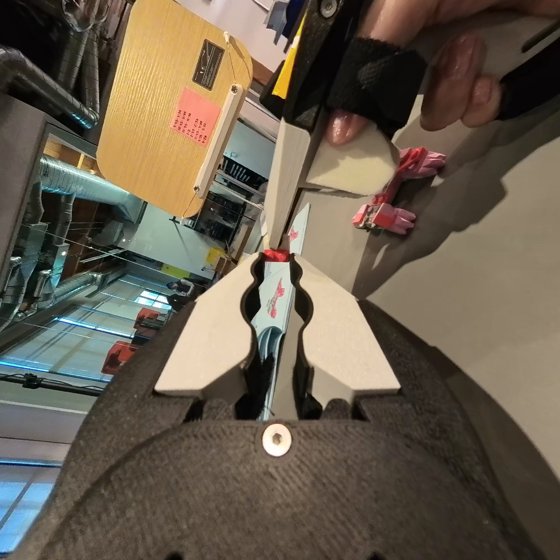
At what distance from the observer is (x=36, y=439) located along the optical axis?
100.91 inches

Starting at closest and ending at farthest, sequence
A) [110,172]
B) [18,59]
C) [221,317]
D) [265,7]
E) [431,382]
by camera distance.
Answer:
[431,382]
[221,317]
[110,172]
[18,59]
[265,7]

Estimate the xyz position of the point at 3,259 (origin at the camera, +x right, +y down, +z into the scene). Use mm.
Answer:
(-2674, -202, 2271)

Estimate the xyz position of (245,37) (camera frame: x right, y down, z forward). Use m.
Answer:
(-0.573, -4.062, 3.930)

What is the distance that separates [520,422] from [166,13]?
680 mm

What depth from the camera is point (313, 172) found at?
0.379 ft

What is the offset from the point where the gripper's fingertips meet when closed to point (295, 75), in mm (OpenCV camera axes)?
(6, -65, -60)

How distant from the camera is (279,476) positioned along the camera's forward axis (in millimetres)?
45

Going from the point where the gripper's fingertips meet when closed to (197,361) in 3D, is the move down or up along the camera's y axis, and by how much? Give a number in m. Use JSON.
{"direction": "down", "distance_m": 0.040}

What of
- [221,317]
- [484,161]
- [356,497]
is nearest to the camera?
[356,497]

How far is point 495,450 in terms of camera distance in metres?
0.088

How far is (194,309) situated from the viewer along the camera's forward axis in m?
0.091

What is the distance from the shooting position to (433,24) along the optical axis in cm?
9.7

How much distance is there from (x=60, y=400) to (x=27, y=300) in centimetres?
177.9

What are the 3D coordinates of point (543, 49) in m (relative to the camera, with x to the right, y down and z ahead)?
(0.111, -0.097, 0.099)

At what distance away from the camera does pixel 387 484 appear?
0.044 meters

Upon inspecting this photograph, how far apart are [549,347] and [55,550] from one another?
14.3cm

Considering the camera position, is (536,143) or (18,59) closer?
(536,143)

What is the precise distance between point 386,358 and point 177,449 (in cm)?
6.0

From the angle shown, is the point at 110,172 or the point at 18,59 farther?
the point at 18,59

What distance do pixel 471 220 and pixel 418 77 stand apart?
0.255ft

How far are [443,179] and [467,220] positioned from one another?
41 mm

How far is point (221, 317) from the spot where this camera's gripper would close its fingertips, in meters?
0.074

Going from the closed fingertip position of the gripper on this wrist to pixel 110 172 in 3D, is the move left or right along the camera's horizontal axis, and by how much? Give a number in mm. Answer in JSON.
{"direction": "left", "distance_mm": 356}

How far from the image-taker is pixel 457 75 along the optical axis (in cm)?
10.0

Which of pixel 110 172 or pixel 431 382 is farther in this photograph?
pixel 110 172

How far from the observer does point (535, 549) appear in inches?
1.59
